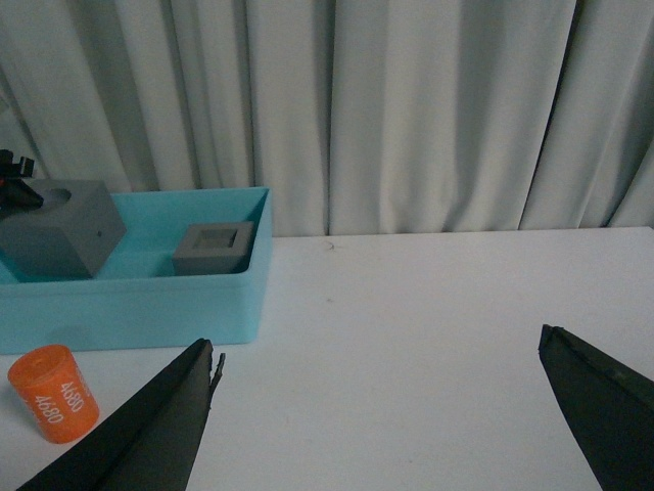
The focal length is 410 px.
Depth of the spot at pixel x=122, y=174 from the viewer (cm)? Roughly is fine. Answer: Approximately 63 cm
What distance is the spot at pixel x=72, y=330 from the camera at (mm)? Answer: Approximately 452 mm
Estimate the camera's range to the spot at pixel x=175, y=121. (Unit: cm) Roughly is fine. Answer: Approximately 58 cm
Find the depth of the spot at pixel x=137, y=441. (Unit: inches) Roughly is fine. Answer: Approximately 3 in
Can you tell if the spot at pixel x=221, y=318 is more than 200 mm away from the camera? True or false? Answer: True
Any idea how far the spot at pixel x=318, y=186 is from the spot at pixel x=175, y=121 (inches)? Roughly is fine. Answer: Approximately 9 in
